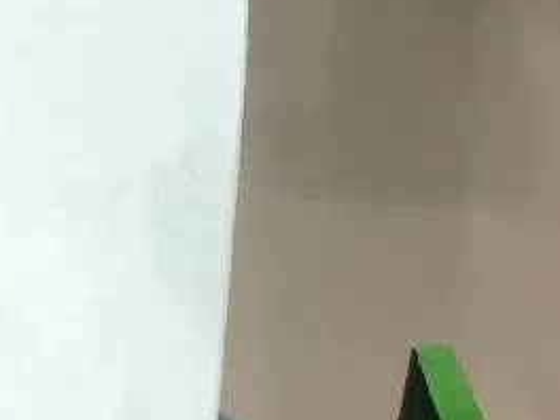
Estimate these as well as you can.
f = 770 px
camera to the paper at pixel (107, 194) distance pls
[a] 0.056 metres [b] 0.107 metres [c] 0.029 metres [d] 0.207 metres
d

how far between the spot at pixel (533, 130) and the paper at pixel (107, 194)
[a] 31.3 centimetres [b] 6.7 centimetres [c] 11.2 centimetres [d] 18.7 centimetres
d

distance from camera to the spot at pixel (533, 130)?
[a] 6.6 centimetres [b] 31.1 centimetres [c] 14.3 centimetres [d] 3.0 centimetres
b

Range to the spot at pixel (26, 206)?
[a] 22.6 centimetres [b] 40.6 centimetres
a

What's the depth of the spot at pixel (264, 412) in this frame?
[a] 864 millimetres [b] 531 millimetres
b

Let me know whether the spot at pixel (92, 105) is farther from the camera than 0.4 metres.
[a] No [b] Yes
a

